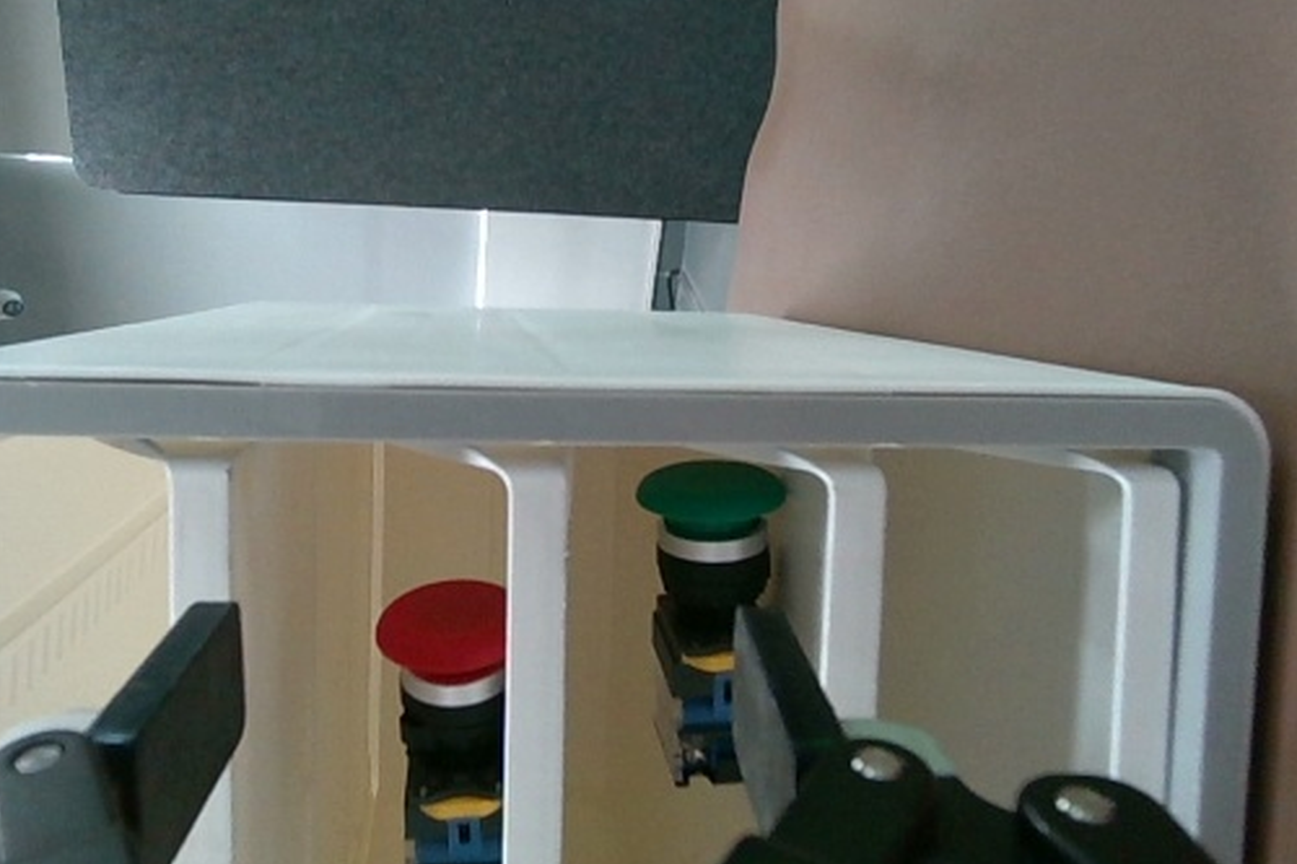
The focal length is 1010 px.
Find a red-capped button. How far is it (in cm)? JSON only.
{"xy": [444, 626], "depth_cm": 25.0}
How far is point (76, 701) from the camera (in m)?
0.29
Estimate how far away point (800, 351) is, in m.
0.29
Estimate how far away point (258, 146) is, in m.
2.59
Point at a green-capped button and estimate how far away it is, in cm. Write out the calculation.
Position in the image: (709, 502)
Edges: (639, 499), (784, 499)
Size in pixels = 784 - 639 = 145 px
True size ~ 3.6 cm
Distance = focal length * true size / size in pixels = 1010 * 3.6 / 145 = 25.1 cm
